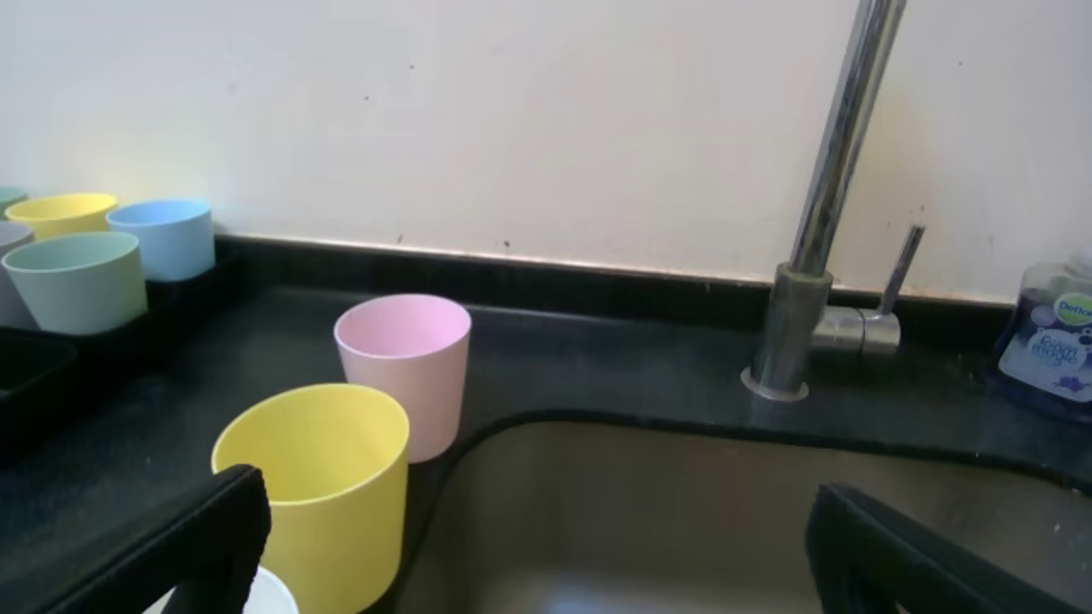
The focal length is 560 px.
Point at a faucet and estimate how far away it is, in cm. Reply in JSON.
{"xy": [809, 324], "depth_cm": 37.0}
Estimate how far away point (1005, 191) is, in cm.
42.9
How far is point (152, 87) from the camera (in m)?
0.472
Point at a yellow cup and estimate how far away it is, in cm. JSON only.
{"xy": [325, 435], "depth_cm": 26.3}
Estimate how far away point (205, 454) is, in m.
0.332
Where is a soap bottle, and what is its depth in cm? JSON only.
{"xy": [1045, 343], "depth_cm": 39.4}
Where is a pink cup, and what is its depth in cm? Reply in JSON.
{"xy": [403, 331], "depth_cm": 34.7}
